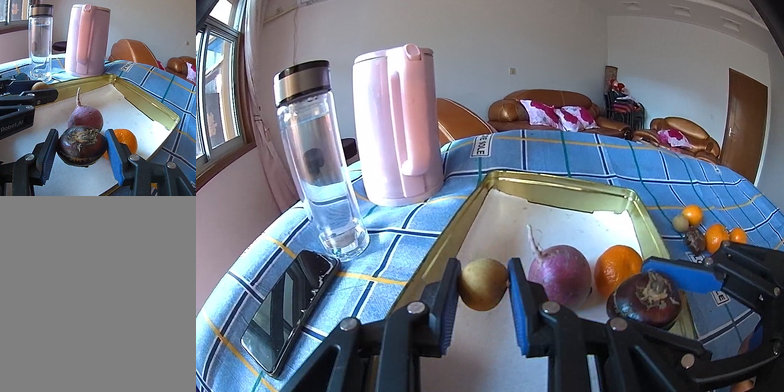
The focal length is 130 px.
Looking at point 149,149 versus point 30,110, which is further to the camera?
point 149,149

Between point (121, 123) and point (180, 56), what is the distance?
2829 mm

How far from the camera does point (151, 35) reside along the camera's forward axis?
7.052ft

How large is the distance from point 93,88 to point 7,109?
228 mm

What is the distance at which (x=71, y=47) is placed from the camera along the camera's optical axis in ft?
1.21

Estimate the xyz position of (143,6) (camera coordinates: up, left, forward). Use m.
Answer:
(1.684, -0.919, 1.866)

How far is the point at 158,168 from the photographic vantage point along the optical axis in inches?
2.80

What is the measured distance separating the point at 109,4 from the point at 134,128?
7.957 feet

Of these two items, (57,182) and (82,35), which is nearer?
(57,182)

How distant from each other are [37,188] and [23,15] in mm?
2353

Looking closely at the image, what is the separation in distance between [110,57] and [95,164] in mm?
2110

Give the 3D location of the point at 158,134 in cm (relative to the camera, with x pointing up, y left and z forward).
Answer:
(-6.9, -11.7, 22.2)

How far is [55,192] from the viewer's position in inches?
4.39

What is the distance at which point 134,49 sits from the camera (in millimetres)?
1226

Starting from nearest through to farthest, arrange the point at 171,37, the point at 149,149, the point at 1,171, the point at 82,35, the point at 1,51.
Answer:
1. the point at 1,171
2. the point at 149,149
3. the point at 82,35
4. the point at 1,51
5. the point at 171,37

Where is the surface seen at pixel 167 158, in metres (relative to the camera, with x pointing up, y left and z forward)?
(-0.102, -0.123, 0.182)

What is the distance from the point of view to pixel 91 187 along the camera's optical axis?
0.415 feet

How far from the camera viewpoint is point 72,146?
0.09 metres

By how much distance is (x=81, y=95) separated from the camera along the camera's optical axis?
11.18 inches

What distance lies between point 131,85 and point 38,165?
25.6cm

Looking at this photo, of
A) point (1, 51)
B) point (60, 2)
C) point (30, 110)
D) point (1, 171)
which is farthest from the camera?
point (60, 2)

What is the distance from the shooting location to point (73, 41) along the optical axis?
355 millimetres

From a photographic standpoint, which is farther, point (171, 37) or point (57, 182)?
point (171, 37)
